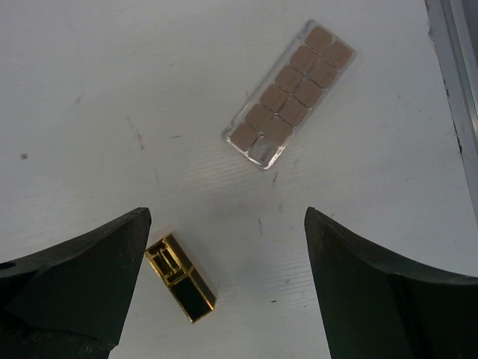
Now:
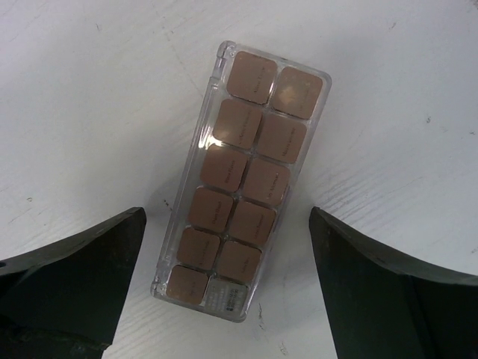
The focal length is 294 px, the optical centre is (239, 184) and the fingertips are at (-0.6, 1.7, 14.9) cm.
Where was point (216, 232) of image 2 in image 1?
[272, 111]
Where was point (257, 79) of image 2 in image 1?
[320, 41]
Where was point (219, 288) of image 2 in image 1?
[262, 144]
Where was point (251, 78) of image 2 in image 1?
[318, 40]
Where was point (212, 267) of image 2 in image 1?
[262, 130]
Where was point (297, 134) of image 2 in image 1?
[331, 74]
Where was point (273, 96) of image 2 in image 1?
[326, 52]
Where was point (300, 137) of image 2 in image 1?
[332, 76]
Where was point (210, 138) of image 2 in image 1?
[287, 61]
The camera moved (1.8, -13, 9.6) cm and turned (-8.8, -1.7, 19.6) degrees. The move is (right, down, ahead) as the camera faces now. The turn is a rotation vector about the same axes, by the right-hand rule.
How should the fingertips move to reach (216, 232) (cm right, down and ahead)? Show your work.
Match in image 1: (272, 111)
Lens distortion: small
Without the rotation = (272, 111) rotated by (8.8, 1.7, -19.6) degrees = (247, 52)
Parallax in y = 52 − 232 = -180 px
Pixels from centre = 52 − 184 = -132 px
Depth = (focal length × move down − pixels from centre × move ahead) / parallax = (294 × (-13) − (-132) × 9.6) / (-180) = (-3822 − (-1267.2)) / (-180) = -2554.8 / (-180) = 14.2 cm
Right of the camera = (x − centre x) × depth / focal length = (216 − 239) × 14.2 / 294 = -1.1 cm
Down from the camera = (y − centre y) × depth / focal length = (232 − 184) × 14.2 / 294 = 2.3 cm
Offset = (right, down, depth) − fingertips = (-1.1, 2.3, 14.2) − (-0.6, 1.7, 14.9) = (-0.5, 0.6, -0.7) cm
Between the fingers? yes
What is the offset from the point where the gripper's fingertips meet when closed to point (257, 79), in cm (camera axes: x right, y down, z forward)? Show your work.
Match in image 1: (320, 41)
Lens distortion: small
Without the rotation = (320, 41) rotated by (8.8, 1.7, -19.6) degrees = (271, -44)
Parallax in y = -44 − 79 = -123 px
Pixels from centre = -44 − 184 = -228 px
Depth = (focal length × move down − pixels from centre × move ahead) / parallax = (294 × (-13) − (-228) × 9.6) / (-123) = (-3822 − (-2188.8)) / (-123) = -1633.2 / (-123) = 13.3 cm
Right of the camera = (x − centre x) × depth / focal length = (257 − 239) × 13.3 / 294 = 0.8 cm
Down from the camera = (y − centre y) × depth / focal length = (79 − 184) × 13.3 / 294 = -4.8 cm
Offset = (right, down, depth) − fingertips = (0.8, -4.8, 13.3) − (-0.6, 1.7, 14.9) = (1.4, -6.5, -1.6) cm
Between the fingers? no
